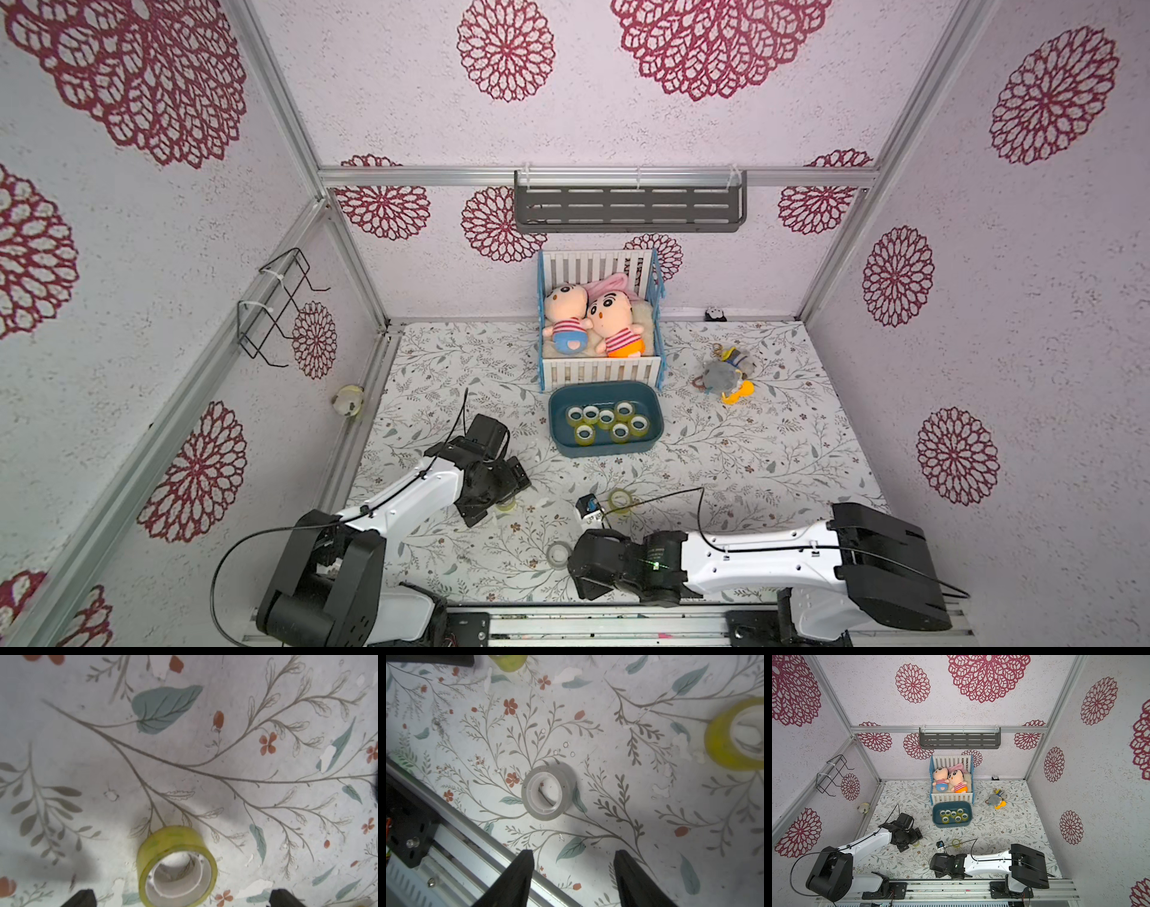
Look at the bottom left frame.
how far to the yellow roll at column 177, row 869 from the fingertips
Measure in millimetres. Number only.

25

